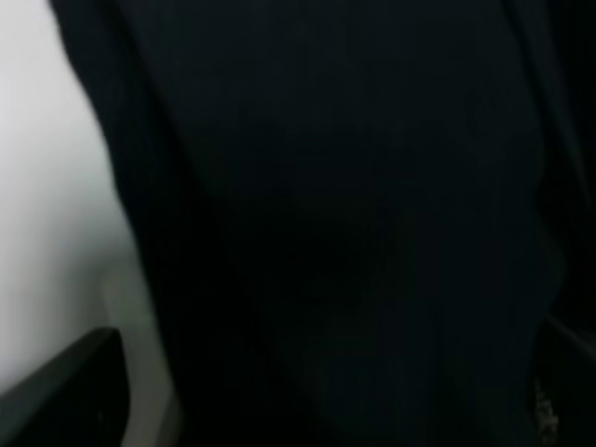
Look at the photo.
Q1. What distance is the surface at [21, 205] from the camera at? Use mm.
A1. 99 mm.

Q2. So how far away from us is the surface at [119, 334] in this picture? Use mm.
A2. 121 mm.

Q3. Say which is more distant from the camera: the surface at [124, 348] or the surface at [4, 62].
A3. The surface at [124, 348].

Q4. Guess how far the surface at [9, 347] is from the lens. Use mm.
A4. 100 mm.

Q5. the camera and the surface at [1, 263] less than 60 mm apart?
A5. No.

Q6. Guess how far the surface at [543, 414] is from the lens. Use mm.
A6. 117 mm.

